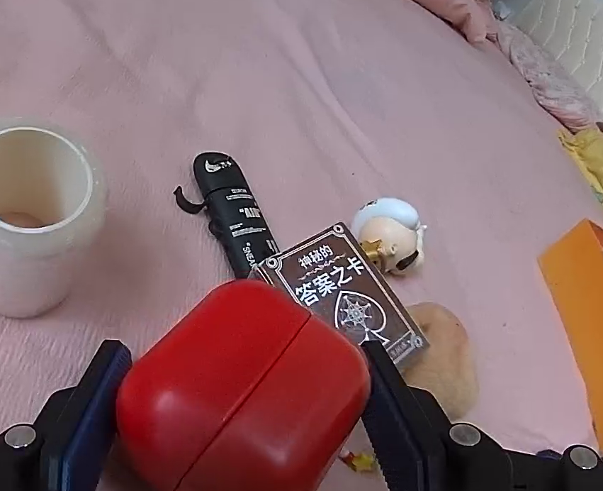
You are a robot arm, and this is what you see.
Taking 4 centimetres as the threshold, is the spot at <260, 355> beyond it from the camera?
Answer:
yes
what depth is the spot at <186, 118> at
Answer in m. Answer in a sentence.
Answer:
The estimated depth of the spot at <186, 118> from the camera is 0.203 metres.
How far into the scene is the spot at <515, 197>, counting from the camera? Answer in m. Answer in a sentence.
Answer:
Relative to the camera, the spot at <515, 197> sits at a depth of 0.443 metres.
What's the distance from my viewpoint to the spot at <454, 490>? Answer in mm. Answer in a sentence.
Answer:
The spot at <454, 490> lies at roughly 70 millimetres from the camera.
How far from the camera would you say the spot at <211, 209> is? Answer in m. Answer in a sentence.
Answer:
Measured from the camera, the spot at <211, 209> is 0.174 metres away.
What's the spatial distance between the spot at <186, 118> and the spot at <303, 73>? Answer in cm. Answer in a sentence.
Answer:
The direct distance between the spot at <186, 118> and the spot at <303, 73> works out to 13.9 centimetres.
